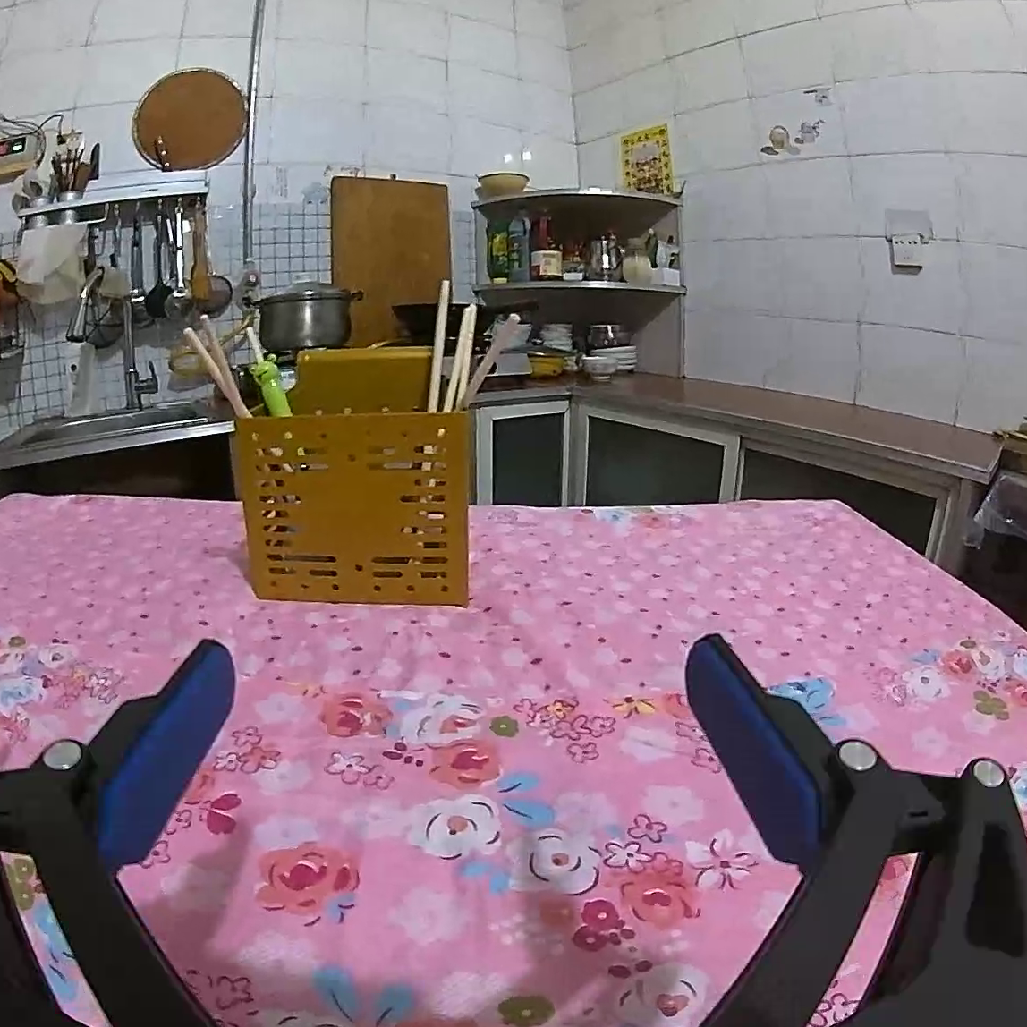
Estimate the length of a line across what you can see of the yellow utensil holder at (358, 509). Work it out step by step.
True size ≈ 15.2 cm
Edge pixels: (242, 508), (468, 508)
Size in the image = 468 - 242 = 226 px
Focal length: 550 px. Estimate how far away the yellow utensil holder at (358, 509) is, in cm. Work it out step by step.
Depth = focal length · true size / size in the image = 550 · 15.2 / 226 = 37.0 cm
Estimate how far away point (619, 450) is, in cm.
140.8
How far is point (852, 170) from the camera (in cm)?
107.9
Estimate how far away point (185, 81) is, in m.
1.231
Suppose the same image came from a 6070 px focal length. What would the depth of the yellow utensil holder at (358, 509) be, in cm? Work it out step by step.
Depth = focal length · true size / size in the image = 6070 · 15.2 / 226 = 408.2 cm
